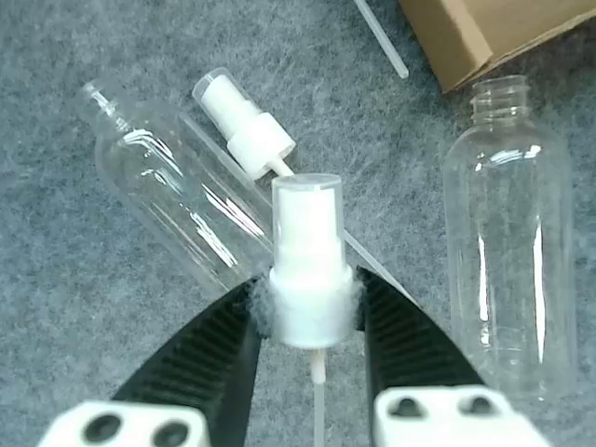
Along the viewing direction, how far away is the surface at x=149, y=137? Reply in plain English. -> 18.2 centimetres.
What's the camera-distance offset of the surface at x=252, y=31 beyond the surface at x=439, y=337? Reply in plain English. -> Around 7.5 centimetres, I think.
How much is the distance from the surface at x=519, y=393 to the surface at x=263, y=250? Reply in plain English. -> About 12.7 centimetres, straight-line.
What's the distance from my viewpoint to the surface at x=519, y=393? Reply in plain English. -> Roughly 18.4 centimetres from the viewpoint.
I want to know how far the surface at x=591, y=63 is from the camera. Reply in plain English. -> Looks like 16.3 centimetres.
